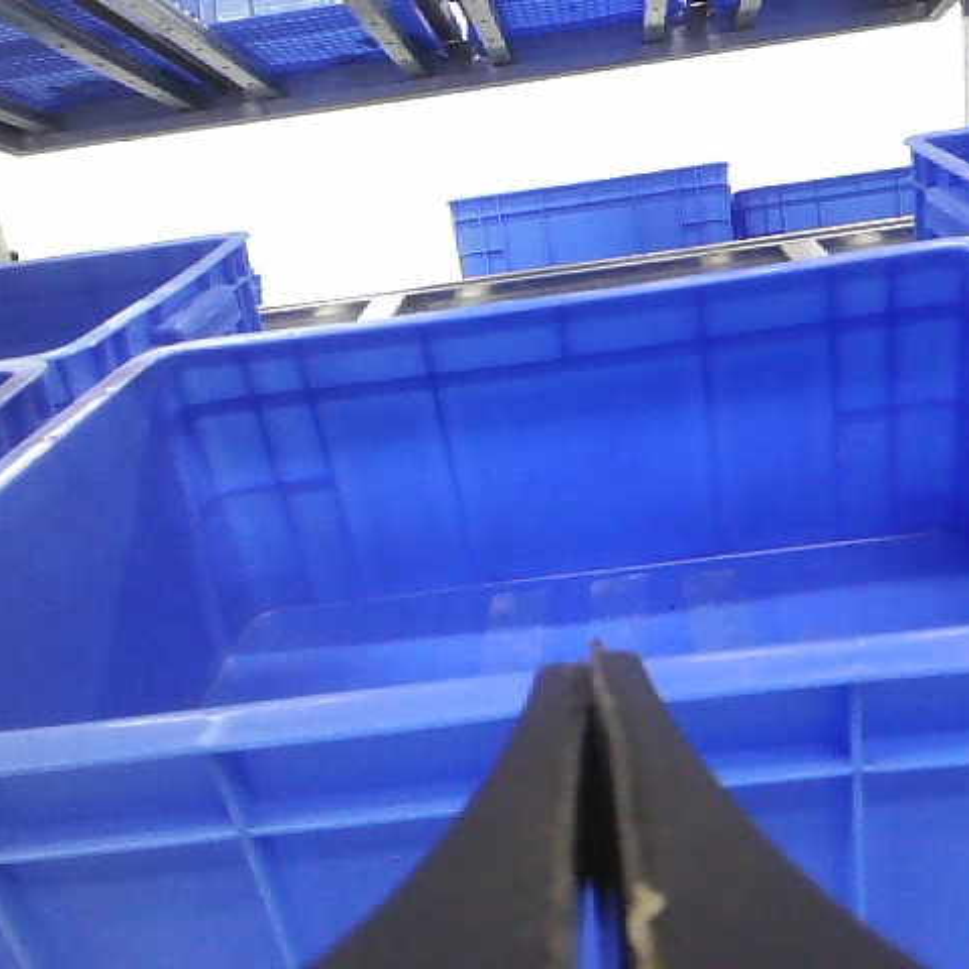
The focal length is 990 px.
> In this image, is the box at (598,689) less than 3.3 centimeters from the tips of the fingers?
yep
